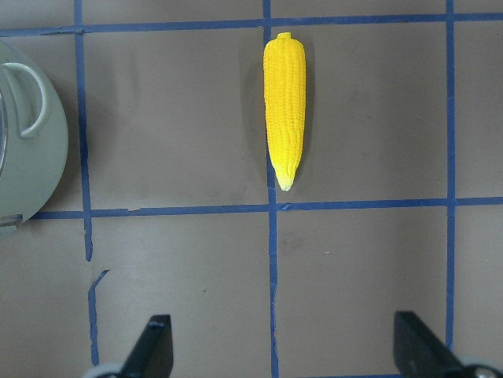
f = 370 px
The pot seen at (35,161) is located 33.9 centimetres from the end effector's fingertips.
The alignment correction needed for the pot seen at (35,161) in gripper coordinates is 24.3 centimetres left and 6.4 centimetres up.
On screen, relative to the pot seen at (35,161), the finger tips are lower.
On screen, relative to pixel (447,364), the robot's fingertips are higher.
